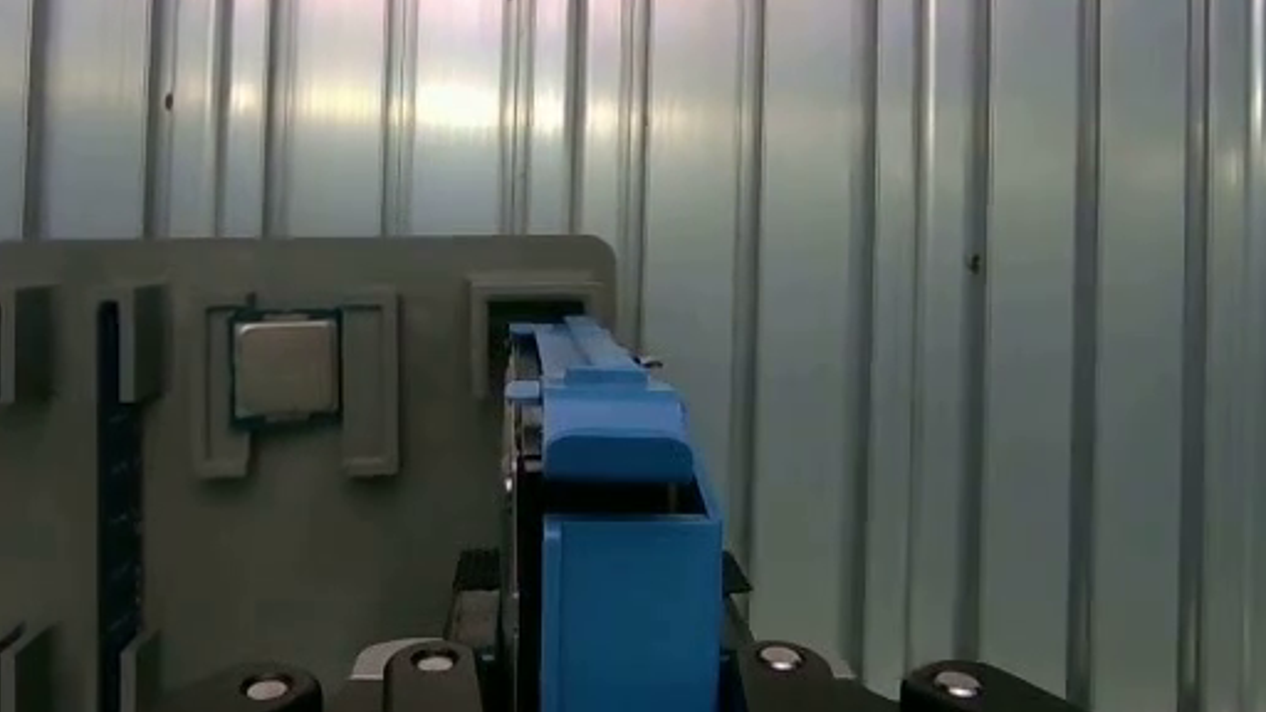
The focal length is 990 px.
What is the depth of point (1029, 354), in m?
0.339
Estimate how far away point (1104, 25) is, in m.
0.344
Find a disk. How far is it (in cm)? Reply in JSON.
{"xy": [607, 530], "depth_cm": 11.3}
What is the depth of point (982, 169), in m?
0.343
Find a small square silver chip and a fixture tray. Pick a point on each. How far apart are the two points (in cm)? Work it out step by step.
Small square silver chip: pixel (288, 367), depth ≈ 31.2 cm
Fixture tray: pixel (65, 604), depth ≈ 31.3 cm
Difference in the image plane ≈ 10.6 cm
Depth difference = 31.3 − 31.2 = 0.1 cm
Distance = √(difference in the image plane² + depth difference²) = √(10.6² + 0.1²) = 10.6 cm
